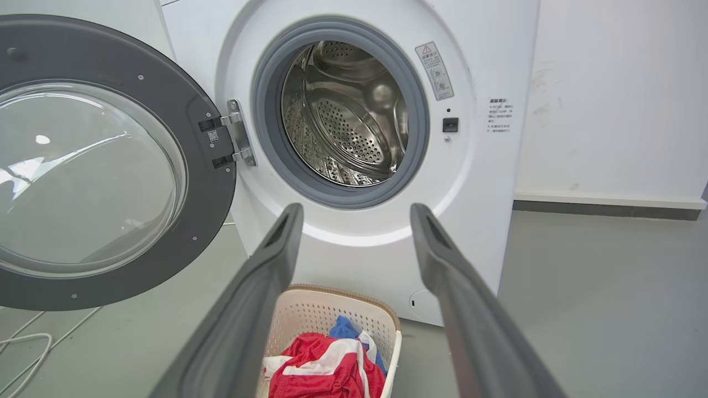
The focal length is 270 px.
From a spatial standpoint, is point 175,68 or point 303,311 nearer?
point 175,68

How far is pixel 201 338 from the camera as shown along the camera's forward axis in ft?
0.200

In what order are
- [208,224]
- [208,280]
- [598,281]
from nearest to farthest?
1. [208,224]
2. [598,281]
3. [208,280]

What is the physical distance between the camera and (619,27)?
0.692 meters

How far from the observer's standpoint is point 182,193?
1.657 feet

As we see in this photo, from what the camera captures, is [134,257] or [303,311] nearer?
[134,257]

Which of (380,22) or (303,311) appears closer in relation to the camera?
(380,22)

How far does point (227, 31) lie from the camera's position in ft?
1.509

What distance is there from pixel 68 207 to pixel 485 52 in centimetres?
64.3

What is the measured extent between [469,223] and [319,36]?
15.33 inches

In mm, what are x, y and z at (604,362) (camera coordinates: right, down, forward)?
(512, 337, 522)

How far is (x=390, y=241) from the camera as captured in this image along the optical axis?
21.55 inches

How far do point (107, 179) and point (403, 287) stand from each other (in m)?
0.575

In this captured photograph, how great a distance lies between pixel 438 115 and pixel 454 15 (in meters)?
0.133

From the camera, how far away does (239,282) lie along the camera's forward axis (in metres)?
0.076

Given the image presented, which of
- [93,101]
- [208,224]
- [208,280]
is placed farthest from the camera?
[208,280]

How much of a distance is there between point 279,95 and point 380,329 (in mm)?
529

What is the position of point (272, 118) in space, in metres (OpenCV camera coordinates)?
(-0.163, -0.163, 0.567)

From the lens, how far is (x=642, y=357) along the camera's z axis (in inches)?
20.29

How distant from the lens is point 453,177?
456 mm

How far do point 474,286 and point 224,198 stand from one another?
0.578 m

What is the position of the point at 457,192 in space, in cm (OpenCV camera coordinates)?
(17.5, -0.8, 44.9)

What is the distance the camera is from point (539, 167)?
93.2 centimetres
